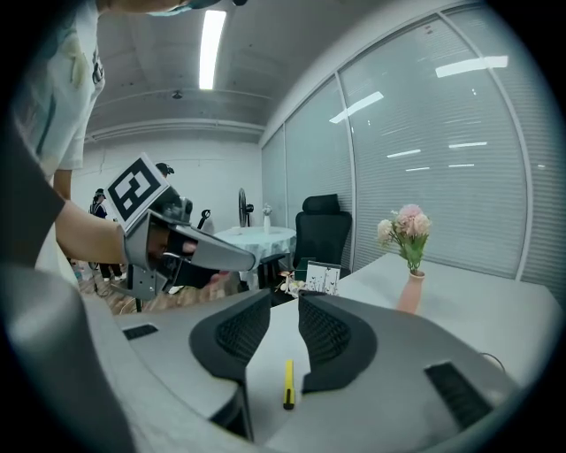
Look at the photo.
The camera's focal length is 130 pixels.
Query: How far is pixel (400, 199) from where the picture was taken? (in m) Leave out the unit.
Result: 0.670
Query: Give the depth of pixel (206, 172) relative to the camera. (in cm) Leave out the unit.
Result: 246.3
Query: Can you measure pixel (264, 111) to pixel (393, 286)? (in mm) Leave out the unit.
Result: 3461
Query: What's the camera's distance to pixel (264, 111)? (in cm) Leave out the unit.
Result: 238.3
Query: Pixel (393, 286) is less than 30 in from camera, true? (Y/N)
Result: Y
